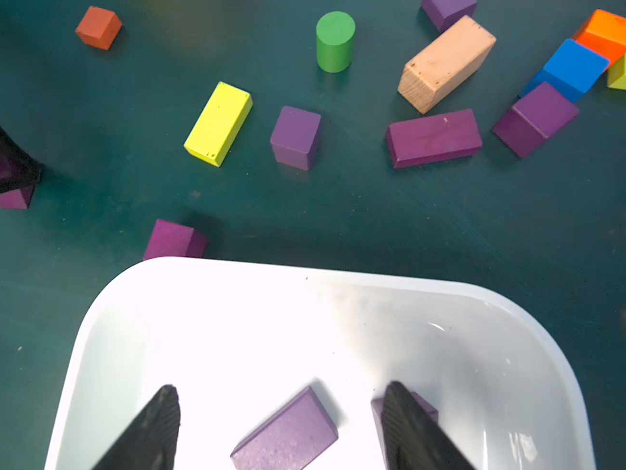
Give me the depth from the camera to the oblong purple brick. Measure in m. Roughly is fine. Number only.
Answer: 0.20
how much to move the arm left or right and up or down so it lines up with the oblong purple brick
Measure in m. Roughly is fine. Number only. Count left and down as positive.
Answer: [-0.01, +0.11]
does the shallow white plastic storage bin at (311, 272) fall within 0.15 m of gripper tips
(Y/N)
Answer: Y
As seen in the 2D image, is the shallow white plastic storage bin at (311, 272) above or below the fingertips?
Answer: above
